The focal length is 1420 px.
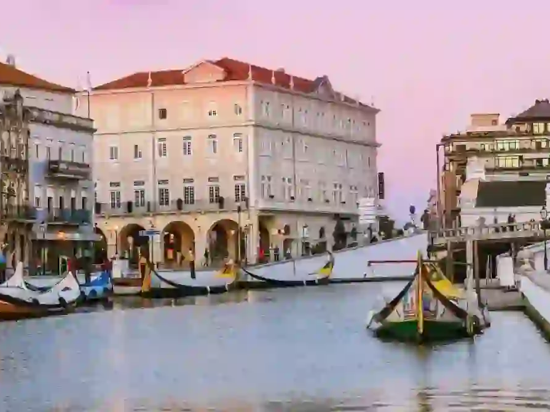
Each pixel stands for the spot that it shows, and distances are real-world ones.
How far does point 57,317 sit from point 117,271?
27.5m

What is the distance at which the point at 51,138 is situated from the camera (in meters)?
79.2

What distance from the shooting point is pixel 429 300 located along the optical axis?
32615 mm

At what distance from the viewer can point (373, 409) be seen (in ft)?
69.1

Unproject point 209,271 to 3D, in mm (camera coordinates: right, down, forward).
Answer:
(-3567, 3535, 77226)

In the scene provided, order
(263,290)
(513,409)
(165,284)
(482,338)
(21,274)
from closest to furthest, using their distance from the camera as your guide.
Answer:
(513,409) → (482,338) → (21,274) → (165,284) → (263,290)

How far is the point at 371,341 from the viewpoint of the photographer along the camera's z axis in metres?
34.1

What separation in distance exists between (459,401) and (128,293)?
146 feet

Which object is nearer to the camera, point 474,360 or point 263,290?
point 474,360

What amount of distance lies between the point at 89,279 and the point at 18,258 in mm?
15263

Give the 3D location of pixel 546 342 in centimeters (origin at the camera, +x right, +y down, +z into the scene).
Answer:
(606, 305, 3164)

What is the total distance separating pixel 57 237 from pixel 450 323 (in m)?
48.8

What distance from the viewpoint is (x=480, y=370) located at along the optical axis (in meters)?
26.7

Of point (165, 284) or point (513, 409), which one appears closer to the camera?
point (513, 409)

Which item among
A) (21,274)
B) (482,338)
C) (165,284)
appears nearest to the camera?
(482,338)

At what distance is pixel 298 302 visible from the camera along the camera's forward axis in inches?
2421

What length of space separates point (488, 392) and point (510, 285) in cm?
3473

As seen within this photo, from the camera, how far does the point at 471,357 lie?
29337 mm

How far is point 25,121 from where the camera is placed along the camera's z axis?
75.5 metres

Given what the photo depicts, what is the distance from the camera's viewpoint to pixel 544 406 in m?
20.9

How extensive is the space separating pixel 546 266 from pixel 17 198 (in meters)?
33.7

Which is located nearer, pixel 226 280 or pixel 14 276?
pixel 14 276

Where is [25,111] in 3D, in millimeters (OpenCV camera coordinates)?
(-13175, -4999, 75381)
